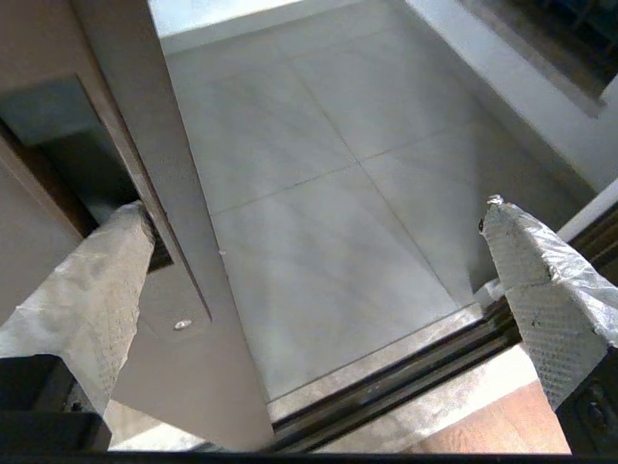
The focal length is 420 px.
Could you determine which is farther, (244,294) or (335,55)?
(335,55)

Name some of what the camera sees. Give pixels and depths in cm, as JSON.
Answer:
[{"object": "dark floor track", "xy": [400, 381], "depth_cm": 113.7}]

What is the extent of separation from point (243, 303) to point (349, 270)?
0.329m

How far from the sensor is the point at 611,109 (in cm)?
124.6

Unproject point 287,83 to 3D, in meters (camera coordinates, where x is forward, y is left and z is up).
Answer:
(1.557, 0.083, 0.552)

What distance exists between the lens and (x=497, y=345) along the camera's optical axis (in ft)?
3.731

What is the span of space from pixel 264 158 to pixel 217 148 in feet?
0.533

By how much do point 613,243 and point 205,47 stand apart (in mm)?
1478

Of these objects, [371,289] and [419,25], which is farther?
[419,25]

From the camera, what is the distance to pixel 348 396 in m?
1.103

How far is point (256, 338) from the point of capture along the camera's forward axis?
3.689ft

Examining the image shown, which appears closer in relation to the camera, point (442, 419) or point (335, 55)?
point (442, 419)

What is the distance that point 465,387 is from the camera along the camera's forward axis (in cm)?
107.2

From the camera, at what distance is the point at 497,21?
1.455m

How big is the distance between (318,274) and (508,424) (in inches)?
23.65

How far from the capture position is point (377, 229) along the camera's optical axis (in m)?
1.326

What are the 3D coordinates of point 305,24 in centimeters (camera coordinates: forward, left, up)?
(171.5, 1.8, 84.8)

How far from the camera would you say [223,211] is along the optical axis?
4.201 ft
